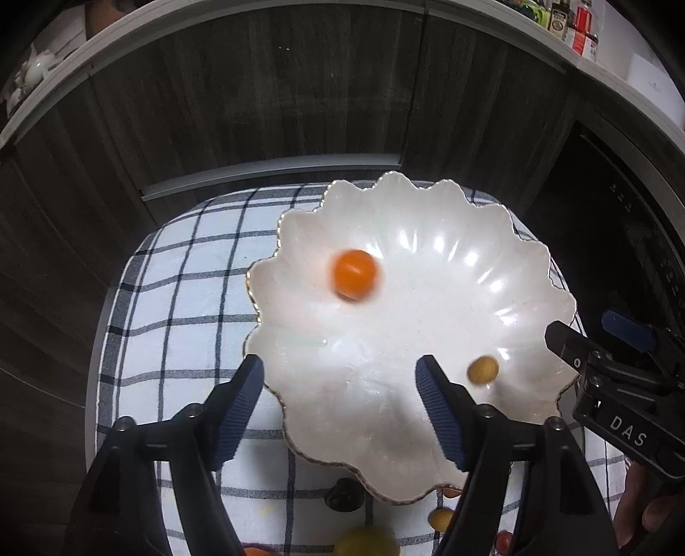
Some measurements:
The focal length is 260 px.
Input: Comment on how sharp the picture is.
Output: Most of the picture is reasonably clear, but the round orange item is blurred, as if it were moving.
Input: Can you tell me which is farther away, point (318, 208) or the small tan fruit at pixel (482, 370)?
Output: Ranking point (318, 208) and the small tan fruit at pixel (482, 370) by depth, the farther comes out as point (318, 208).
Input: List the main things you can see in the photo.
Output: There is a scalloped white bowl, several small round fruit-like items, a checked cloth, dark cabinets, a pale countertop and black gripper fingers.
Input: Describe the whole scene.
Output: A shiny white bowl with a wavy rim sits on a checked cloth, holding a round orange item and a smaller brownish-yellow one. More small round items lie in front of the bowl, near the dark gripper fingers. Dark wood-grain cabinets and a pale countertop with some containers are behind it.
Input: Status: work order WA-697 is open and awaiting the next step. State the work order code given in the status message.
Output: The work order code is WA-697.
